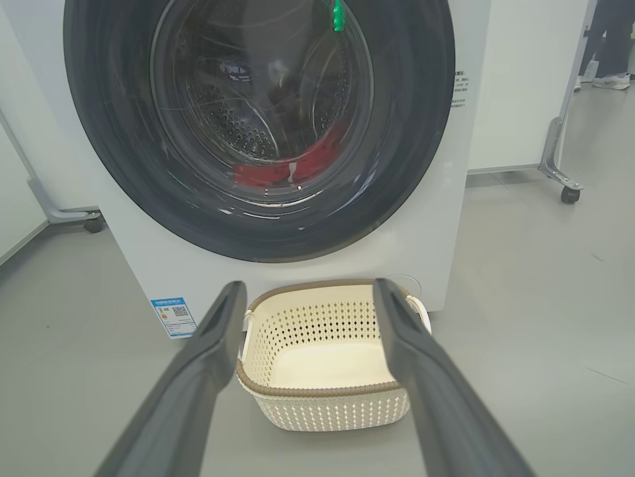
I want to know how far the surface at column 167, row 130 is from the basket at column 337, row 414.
43.7 centimeters

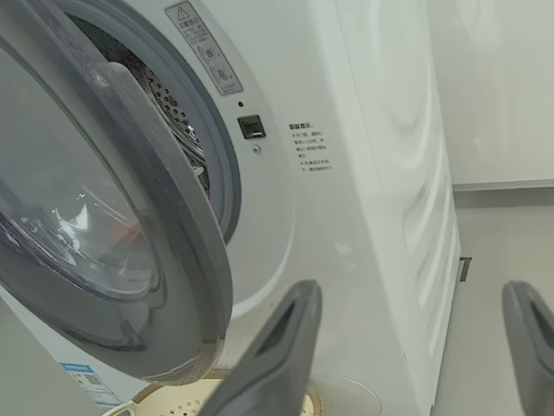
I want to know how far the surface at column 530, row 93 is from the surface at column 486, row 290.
39.2 centimeters

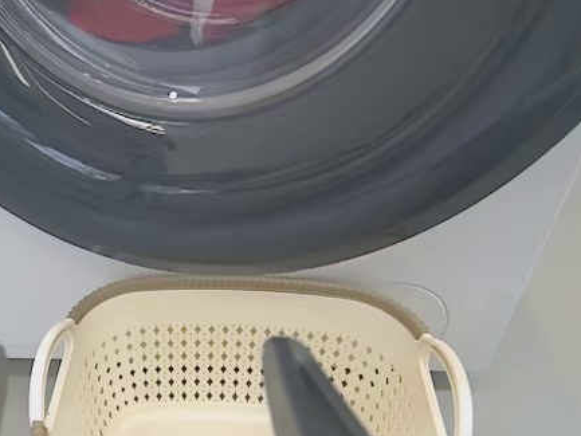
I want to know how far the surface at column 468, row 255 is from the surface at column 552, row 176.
8.0 centimeters

